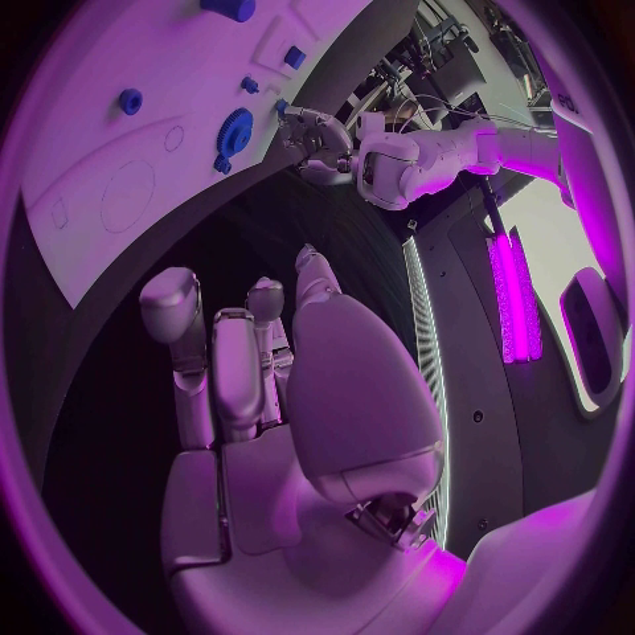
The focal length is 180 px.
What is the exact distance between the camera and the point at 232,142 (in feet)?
0.582

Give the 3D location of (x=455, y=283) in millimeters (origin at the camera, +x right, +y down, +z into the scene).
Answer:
(1396, -263, 1398)

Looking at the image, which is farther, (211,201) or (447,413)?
(447,413)

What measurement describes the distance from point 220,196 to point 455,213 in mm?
2612

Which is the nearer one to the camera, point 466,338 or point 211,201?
point 211,201

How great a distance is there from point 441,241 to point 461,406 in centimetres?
156.9

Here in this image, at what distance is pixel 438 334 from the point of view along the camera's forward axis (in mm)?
1359

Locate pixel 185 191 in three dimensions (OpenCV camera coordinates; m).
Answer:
(-0.170, -0.136, 0.181)

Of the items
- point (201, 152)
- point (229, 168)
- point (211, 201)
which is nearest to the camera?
point (201, 152)

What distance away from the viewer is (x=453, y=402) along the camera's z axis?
1012mm

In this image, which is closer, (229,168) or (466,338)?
(229,168)

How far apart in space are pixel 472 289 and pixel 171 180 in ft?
6.361

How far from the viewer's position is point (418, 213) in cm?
206.3

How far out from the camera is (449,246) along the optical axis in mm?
1628

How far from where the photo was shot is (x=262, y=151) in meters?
0.304

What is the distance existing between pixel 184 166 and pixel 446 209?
283.7 centimetres

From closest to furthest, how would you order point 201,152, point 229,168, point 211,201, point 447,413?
point 201,152 < point 229,168 < point 211,201 < point 447,413

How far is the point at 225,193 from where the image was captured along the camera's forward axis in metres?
0.321

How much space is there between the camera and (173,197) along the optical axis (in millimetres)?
167

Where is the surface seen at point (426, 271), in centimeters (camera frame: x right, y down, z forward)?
(130.6, -41.8, 177.2)

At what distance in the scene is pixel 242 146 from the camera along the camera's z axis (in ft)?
0.648

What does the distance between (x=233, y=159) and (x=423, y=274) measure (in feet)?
6.921

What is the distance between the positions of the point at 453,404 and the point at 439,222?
1878 millimetres
